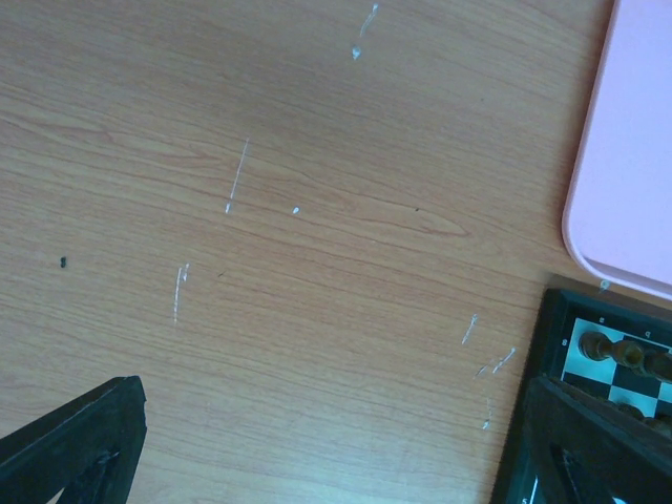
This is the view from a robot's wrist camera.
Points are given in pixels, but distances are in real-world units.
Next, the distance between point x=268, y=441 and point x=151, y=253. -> Best guess: 12.7 cm.
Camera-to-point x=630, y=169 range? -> Approximately 26.9 cm.
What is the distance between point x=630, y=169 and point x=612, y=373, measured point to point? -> approx 13.3 cm
